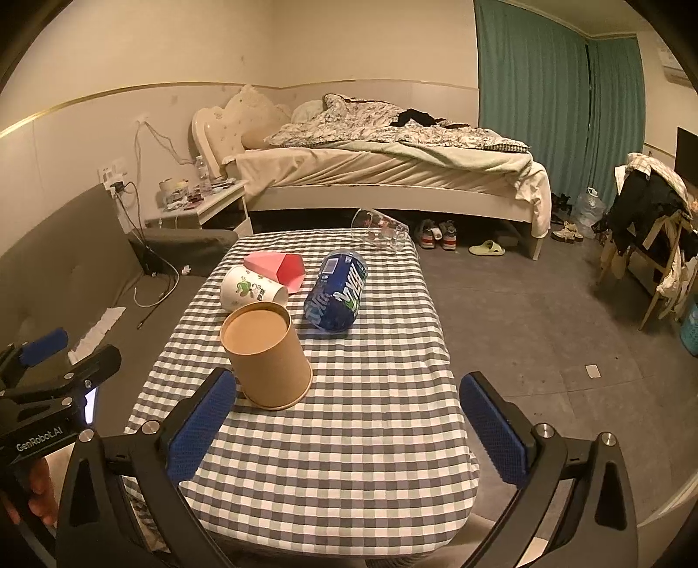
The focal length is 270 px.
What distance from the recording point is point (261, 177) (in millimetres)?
1407

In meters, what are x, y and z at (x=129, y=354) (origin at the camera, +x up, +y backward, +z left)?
(-0.175, -0.568, 0.628)

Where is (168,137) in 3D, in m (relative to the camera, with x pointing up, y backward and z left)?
(0.854, -1.046, 0.993)

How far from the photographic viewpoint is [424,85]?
203.0 cm

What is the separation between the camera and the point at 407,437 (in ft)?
0.767

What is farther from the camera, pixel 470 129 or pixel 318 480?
pixel 470 129

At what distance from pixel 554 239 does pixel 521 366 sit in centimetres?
147.7

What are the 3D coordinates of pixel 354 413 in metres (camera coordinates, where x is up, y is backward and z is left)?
(-0.124, -0.260, -0.005)

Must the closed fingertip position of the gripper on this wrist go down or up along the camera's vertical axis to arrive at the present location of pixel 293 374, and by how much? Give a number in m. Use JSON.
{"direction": "down", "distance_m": 0.044}

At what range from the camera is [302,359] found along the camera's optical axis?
10.75 inches

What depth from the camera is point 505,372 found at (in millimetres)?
835

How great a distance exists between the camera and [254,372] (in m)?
0.234

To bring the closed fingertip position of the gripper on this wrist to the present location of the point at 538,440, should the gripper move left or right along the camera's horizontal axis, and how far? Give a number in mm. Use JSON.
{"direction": "right", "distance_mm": 56}

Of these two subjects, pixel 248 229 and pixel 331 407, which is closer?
pixel 331 407

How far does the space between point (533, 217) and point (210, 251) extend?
1.635 m

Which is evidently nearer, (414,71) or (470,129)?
(470,129)

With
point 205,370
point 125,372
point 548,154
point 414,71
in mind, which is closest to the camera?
point 205,370

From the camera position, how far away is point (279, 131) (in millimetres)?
1487

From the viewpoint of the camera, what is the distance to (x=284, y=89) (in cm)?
220.5

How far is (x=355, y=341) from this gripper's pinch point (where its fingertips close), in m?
0.213

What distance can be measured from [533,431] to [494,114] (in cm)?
314.9

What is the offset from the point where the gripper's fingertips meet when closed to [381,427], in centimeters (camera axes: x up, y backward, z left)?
(-9.7, -11.5, -3.2)

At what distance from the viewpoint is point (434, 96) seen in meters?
2.083

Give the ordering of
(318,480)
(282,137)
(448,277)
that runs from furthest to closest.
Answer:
1. (282,137)
2. (448,277)
3. (318,480)

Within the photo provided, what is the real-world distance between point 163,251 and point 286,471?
0.986m

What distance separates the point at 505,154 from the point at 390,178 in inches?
26.24

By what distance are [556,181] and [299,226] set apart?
2974mm
